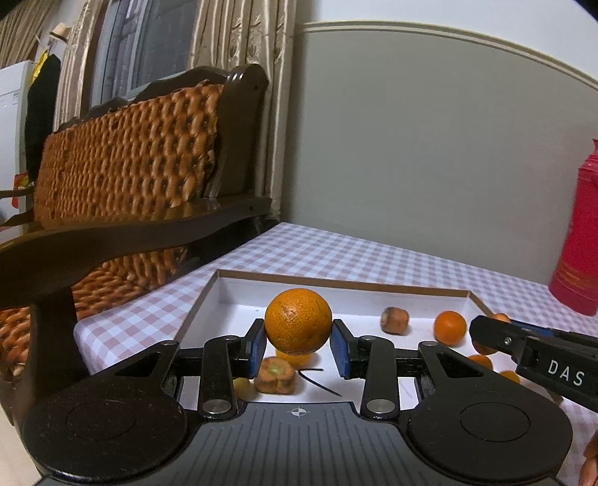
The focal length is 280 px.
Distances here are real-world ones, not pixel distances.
Between the point at 143,54 and the point at 307,140, how far is it?
Answer:
About 1.084 m.
What's nearer the camera in this picture, the point at 307,140 or the point at 197,418?
Answer:
The point at 197,418.
Say the depth of the point at 256,28.
Answer:
About 0.538 m.
